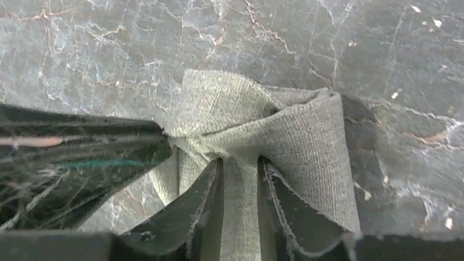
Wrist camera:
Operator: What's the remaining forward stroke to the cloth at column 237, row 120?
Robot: 1.0 centimetres
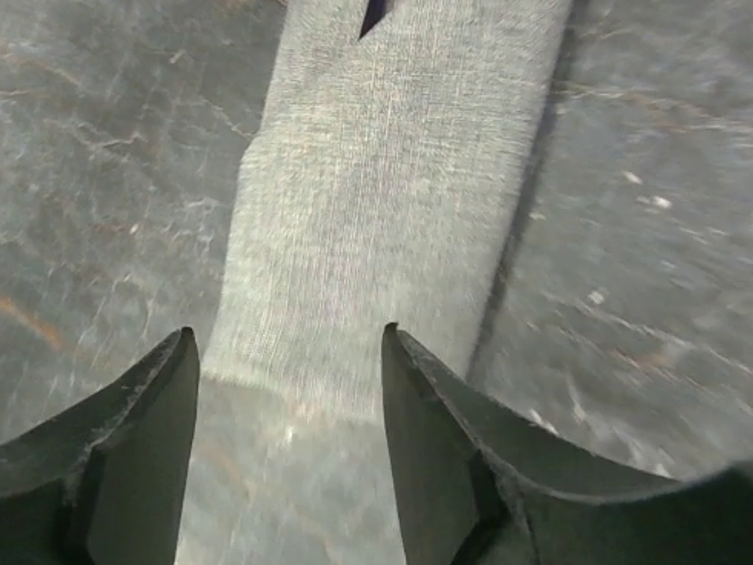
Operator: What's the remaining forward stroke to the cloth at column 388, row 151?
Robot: 7.5 centimetres
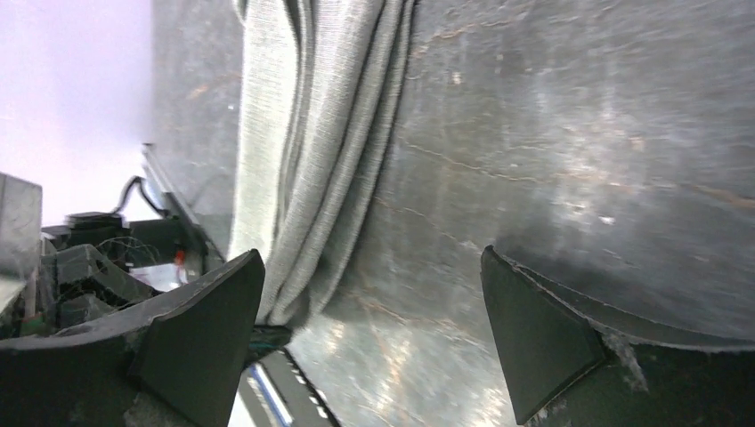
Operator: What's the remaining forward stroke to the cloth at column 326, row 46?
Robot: 12.7 centimetres
